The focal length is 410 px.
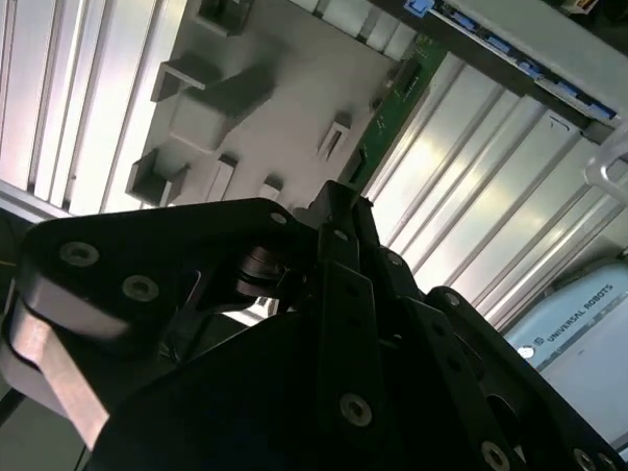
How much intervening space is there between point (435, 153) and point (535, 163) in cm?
8.8

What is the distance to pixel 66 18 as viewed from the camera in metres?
0.35

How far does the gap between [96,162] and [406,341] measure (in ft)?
1.35

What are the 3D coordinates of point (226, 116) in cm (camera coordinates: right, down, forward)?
(-4.9, -6.6, 22.8)

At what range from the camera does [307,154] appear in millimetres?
374

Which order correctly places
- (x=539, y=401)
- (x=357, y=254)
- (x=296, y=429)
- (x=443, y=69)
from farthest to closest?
(x=443, y=69) → (x=357, y=254) → (x=539, y=401) → (x=296, y=429)

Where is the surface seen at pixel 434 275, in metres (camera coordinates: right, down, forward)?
(0.126, 0.042, 0.429)

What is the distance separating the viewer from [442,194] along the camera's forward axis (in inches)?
15.13

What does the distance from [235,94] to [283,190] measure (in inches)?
5.22

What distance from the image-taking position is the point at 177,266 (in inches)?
3.35

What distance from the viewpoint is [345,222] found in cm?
14.2

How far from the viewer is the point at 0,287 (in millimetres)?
1664

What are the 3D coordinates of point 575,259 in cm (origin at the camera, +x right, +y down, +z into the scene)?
(25.6, 2.4, 40.0)

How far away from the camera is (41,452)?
1512mm

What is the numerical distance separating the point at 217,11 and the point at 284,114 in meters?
0.09

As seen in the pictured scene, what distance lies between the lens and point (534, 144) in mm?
352

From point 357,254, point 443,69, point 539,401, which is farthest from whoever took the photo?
point 443,69

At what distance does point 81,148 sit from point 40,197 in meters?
0.09

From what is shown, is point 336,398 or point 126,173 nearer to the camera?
point 336,398

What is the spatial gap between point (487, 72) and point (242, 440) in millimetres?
333

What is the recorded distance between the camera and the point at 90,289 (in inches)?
2.75

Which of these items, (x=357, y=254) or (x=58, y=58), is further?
(x=58, y=58)

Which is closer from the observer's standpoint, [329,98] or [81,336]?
[81,336]
